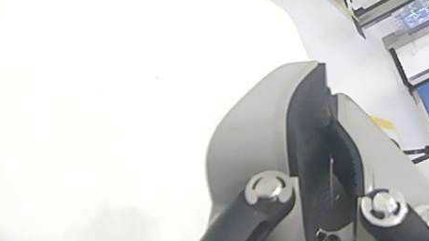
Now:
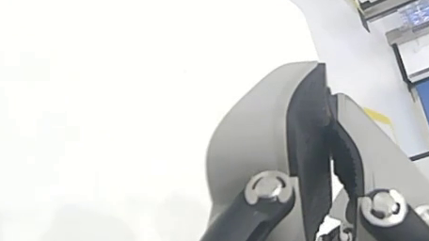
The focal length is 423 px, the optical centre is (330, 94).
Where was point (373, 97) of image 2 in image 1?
[374, 103]
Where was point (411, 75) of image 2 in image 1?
[411, 78]
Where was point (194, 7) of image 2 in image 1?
[171, 9]
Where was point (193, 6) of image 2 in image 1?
[170, 8]
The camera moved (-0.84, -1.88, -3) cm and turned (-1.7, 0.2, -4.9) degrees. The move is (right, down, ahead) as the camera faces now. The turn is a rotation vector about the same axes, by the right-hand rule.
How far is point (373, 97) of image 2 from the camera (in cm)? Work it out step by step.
Same point in image 1: (374, 103)
Lens distortion: small
Without the rotation = (374, 103) rotated by (1.7, -0.2, 4.9) degrees = (372, 94)
Disparity in y = 94 − 97 = -3 px, too small to triangulate
Estimated depth ≈ 324.2 cm
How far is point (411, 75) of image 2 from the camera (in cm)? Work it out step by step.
Same point in image 1: (411, 78)
Lens distortion: small
Without the rotation = (411, 78) rotated by (1.7, -0.2, 4.9) degrees = (411, 72)
Disparity in y = 72 − 75 = -3 px, too small to triangulate
Estimated depth ≈ 398.8 cm
